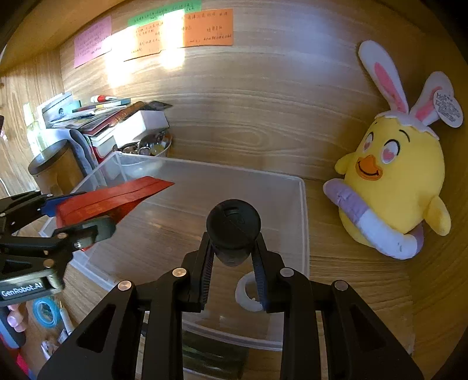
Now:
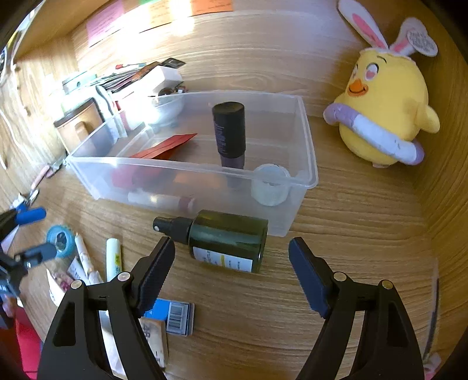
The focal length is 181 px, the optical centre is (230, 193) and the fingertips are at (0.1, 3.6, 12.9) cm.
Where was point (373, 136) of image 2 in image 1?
[377, 240]
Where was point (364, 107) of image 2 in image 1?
[373, 197]
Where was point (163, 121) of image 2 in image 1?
[143, 175]
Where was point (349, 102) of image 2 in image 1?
[356, 184]
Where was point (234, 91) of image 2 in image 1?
[225, 166]
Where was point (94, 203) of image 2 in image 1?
[74, 271]
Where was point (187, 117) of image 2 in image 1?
[169, 175]
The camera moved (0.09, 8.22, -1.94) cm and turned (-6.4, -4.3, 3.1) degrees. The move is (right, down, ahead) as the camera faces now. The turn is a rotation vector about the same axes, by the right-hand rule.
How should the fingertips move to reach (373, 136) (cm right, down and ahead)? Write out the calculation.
Match in image 1: (377, 240)
Lens distortion: too large to triangulate
Estimated depth ≈ 14.0 cm
Right of the camera ≈ 15.2 cm
Down from the camera ≈ -6.0 cm
From the fingertips = (right, down, depth) − fingertips = (15.2, -6.0, 14.0) − (0.1, 3.6, 12.9) = (15.1, -9.6, 1.1) cm
Is that point where the fingertips would close? no
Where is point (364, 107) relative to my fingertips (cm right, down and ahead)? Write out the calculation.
Match in image 1: (373, 197)
Lens distortion: too large to triangulate
Estimated depth ≈ 15.1 cm
Right of the camera ≈ 15.7 cm
Down from the camera ≈ -10.2 cm
From the fingertips = (right, down, depth) − fingertips = (15.7, -10.2, 15.1) − (0.1, 3.6, 12.9) = (15.6, -13.8, 2.2) cm
Is that point where the fingertips would close? no
